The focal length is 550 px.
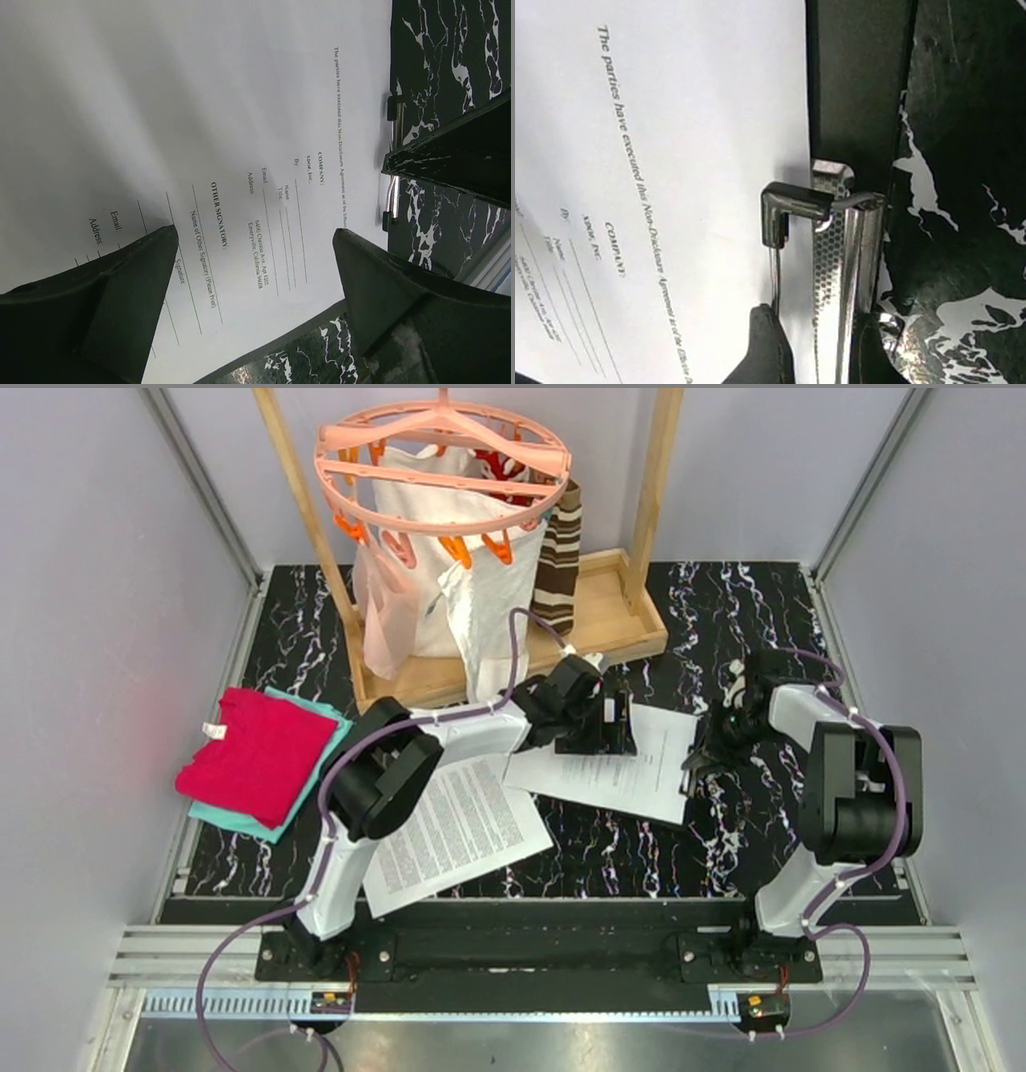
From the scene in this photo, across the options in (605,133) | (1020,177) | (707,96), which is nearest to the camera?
(1020,177)

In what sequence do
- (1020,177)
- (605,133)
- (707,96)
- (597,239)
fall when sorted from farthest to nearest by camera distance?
(597,239) → (605,133) → (707,96) → (1020,177)

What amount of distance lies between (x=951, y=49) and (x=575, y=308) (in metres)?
0.168

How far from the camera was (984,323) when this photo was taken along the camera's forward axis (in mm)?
133

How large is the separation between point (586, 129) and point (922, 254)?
9.4 cm

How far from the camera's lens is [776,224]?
0.127 m

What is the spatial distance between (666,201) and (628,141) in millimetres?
18

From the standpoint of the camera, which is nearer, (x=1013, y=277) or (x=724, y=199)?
(x=1013, y=277)

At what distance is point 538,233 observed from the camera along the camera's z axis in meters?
0.194

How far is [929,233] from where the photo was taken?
12.6 centimetres

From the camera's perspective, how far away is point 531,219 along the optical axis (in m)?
0.191

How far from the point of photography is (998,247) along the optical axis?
119 millimetres

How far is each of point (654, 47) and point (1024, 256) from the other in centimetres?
9.5

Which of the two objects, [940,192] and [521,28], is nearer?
[940,192]

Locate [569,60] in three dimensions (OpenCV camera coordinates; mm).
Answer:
(-48, -32, 145)

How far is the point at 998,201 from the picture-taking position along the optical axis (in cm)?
11.3

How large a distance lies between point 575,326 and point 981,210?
0.547 feet

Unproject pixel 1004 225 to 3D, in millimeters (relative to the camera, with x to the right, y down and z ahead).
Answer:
(51, 7, 116)

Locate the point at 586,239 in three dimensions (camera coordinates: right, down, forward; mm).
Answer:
(-58, 16, 183)

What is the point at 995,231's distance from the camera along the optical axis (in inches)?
4.62

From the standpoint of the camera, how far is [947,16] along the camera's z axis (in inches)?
3.92

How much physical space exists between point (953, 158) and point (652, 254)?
99mm

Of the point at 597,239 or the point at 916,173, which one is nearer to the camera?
the point at 916,173
